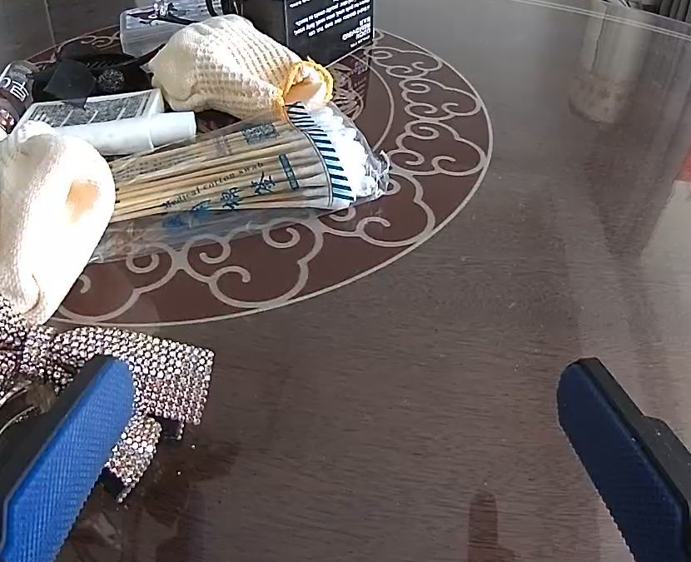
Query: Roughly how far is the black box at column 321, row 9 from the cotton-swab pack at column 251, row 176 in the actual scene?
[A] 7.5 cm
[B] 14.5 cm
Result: [B] 14.5 cm
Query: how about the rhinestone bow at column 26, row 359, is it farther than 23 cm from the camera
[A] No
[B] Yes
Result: [A] No
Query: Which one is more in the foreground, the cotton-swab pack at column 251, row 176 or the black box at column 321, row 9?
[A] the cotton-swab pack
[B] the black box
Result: [A] the cotton-swab pack
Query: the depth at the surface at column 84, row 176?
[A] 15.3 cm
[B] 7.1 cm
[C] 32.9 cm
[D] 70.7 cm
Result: [A] 15.3 cm
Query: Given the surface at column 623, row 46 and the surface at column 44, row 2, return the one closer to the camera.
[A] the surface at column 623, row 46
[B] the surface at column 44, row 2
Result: [A] the surface at column 623, row 46
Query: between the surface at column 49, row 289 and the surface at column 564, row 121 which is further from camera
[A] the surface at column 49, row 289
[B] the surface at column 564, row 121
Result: [B] the surface at column 564, row 121
